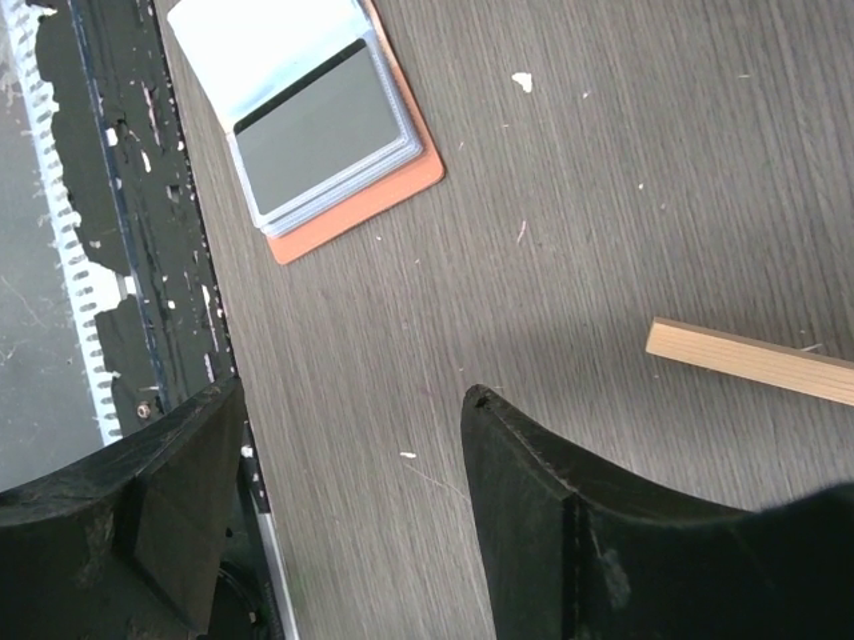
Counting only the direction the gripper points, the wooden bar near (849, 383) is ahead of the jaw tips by 0.026 m.
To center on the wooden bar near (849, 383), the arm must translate right.
